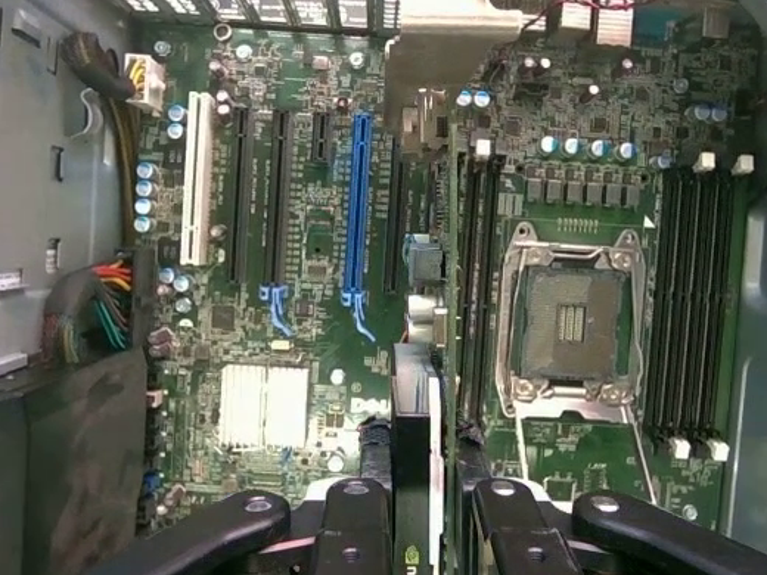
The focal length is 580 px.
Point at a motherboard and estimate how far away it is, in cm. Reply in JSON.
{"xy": [303, 238], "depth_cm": 30.3}
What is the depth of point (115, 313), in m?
0.27
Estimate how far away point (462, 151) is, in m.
0.29
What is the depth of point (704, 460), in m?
0.31
